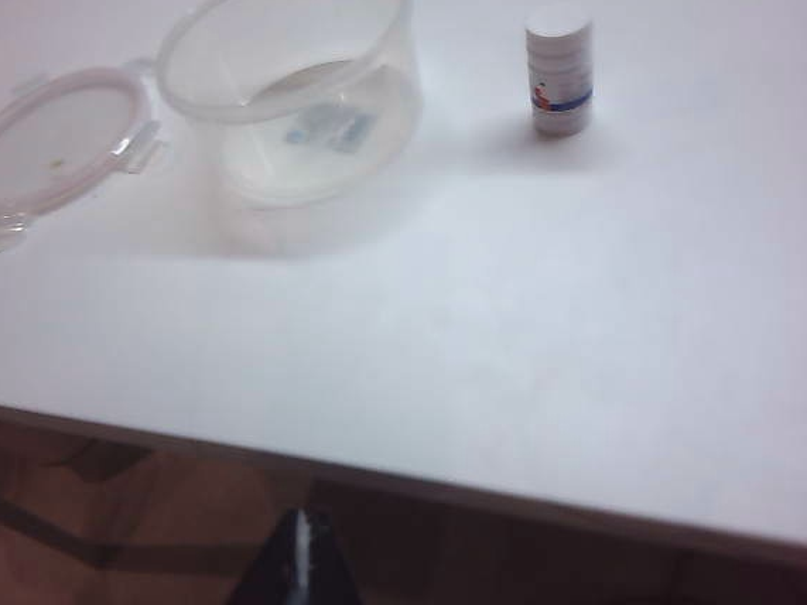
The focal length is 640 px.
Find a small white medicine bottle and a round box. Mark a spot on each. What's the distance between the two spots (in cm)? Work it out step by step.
Small white medicine bottle: pixel (561, 72), depth ~ 32.7 cm
Round box: pixel (286, 75), depth ~ 47.0 cm
Gap across the image ~ 16.2 cm
Depth gap = 47.0 - 32.7 = 14.3 cm
Distance = sqrt(gap across the image**2 + depth gap**2) = sqrt(16.2**2 + 14.3**2) = 21.6 cm
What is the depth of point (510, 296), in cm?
30.1
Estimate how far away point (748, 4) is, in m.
0.381
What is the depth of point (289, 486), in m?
1.054
